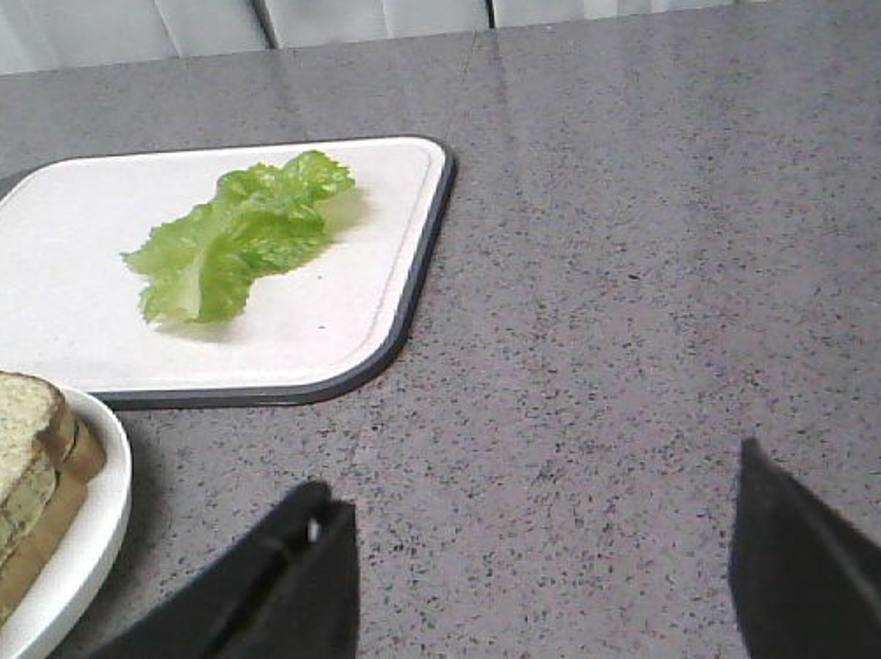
Seen from the wrist camera, if a straight sideways move brings the gripper against the lettuce, which side of the lettuce, right or left, stays untouched? Answer in JSON. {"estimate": "left"}
If this photo were flipped horizontally, which side would the plate at [72, 577] be on, left or right? Answer in JSON. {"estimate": "right"}
